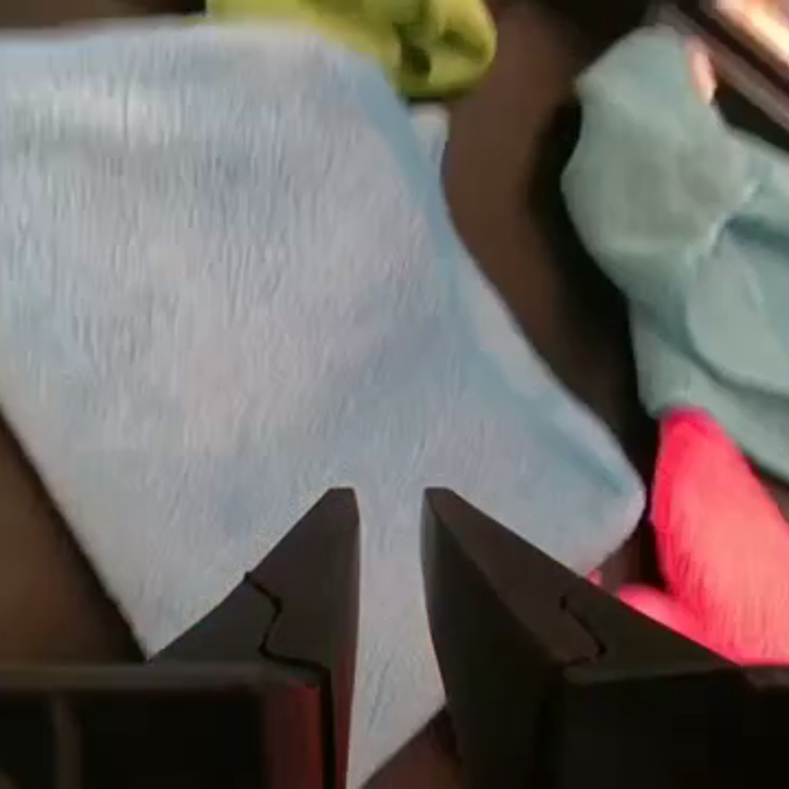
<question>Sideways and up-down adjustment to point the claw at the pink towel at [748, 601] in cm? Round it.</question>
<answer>Jog 12 centimetres to the right and 8 centimetres down.</answer>
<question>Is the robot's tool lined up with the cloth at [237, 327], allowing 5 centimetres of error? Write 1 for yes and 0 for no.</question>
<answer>1</answer>
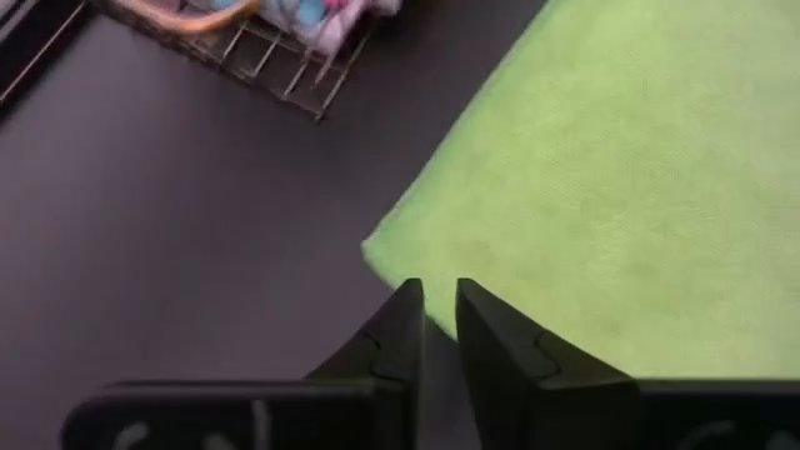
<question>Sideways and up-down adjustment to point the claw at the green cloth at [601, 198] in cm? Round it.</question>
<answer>Jog 9 centimetres to the right and 0 centimetres up.</answer>
